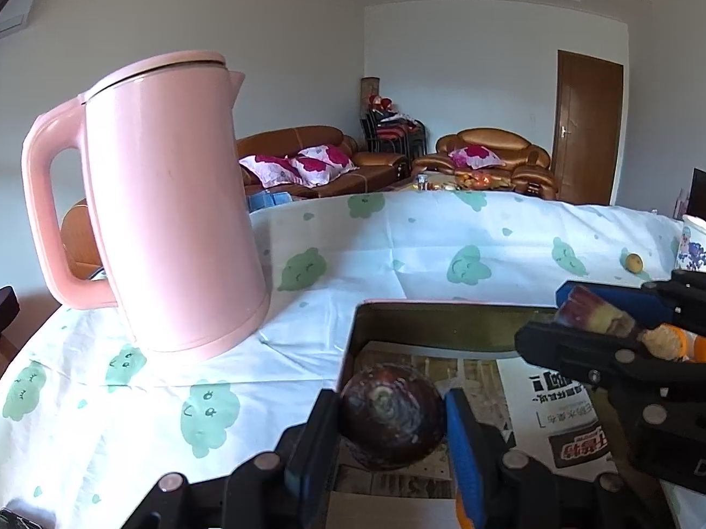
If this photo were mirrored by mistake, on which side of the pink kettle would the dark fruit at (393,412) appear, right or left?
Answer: left
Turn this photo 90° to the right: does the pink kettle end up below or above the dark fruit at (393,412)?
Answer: above
